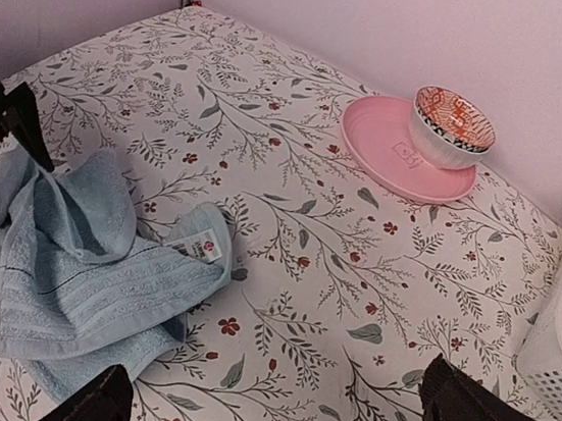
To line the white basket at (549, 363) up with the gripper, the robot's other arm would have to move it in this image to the left.
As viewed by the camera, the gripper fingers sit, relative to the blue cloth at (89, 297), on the right.
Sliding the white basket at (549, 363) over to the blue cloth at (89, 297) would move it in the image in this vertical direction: up.
